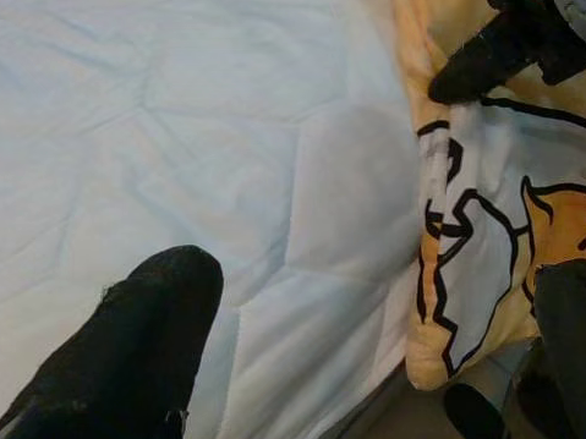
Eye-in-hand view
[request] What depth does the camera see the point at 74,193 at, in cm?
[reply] 27.2 cm
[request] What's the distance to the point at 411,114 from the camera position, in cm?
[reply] 28.6 cm
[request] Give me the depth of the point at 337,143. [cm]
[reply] 28.4 cm
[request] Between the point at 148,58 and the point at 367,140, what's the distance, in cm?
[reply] 14.4 cm
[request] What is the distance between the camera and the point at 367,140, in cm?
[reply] 28.5 cm
